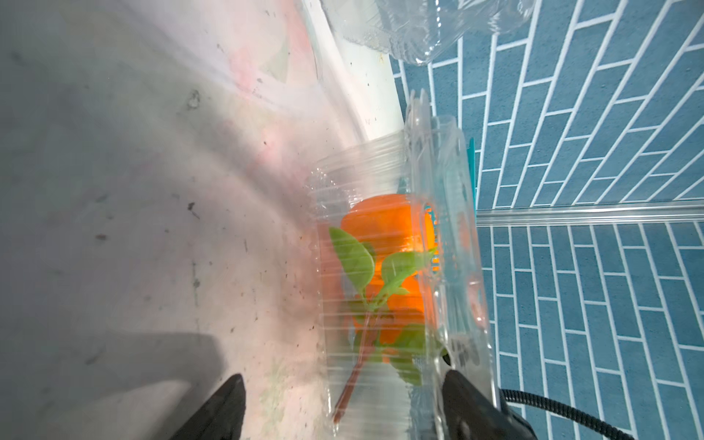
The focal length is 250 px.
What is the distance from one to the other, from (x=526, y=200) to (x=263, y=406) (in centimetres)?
71.7

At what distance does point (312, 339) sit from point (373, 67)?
0.879 ft

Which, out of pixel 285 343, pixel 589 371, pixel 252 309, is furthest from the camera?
pixel 589 371

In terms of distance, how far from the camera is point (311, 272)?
15.8cm

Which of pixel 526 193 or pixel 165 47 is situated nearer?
pixel 165 47

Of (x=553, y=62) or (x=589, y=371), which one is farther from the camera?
(x=589, y=371)

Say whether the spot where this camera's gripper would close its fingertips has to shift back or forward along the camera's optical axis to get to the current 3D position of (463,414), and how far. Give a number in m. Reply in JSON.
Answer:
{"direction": "back", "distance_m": 0.018}

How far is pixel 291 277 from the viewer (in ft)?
0.459

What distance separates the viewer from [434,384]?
10.5cm

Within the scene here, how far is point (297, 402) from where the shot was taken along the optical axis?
0.146 meters

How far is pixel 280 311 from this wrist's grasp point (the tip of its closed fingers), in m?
0.051

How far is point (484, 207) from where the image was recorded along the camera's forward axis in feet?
2.219

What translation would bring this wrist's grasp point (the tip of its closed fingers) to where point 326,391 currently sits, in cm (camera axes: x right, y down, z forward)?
(-1.3, 5.4, 8.0)

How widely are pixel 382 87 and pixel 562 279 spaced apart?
23.78 inches

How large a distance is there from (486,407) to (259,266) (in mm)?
100

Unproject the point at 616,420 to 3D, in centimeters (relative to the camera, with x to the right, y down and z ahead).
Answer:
(51.0, 32.5, 45.8)

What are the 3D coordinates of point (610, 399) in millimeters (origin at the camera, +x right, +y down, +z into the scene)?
(513, 296, 472)

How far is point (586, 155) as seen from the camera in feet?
1.523

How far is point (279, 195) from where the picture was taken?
0.429ft

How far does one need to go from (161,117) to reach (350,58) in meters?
0.185

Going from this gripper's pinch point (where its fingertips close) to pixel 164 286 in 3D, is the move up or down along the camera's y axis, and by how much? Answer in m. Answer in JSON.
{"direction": "up", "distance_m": 0.035}

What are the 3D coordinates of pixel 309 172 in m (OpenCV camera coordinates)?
(-0.023, -0.037, 0.157)

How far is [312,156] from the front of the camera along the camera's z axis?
0.160 m

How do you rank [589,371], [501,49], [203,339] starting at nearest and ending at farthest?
1. [203,339]
2. [501,49]
3. [589,371]

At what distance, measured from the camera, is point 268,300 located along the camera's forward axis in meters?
0.123

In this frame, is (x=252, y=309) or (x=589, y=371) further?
(x=589, y=371)
